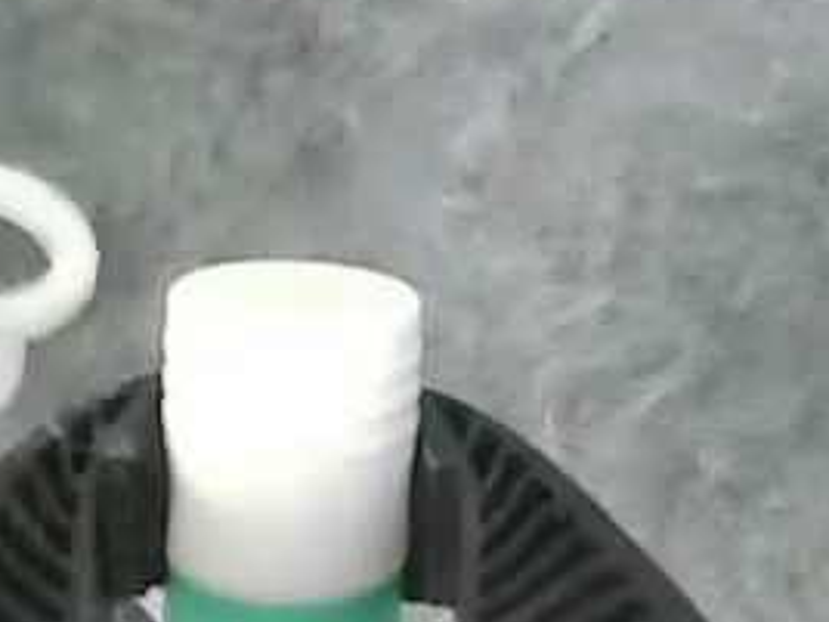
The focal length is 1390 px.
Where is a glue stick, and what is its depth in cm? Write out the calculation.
Position in the image: (289, 357)
Edge pixels: (166, 601), (398, 602)
Apparent size = √((398 − 166)² + (602 − 601)²) = 232 px
Actual size ≈ 2.0 cm
Depth = focal length × actual size ÷ apparent size = 1390 × 2.0 ÷ 232 = 12.0 cm
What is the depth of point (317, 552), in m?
0.116
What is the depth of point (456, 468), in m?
0.119
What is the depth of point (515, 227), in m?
0.239
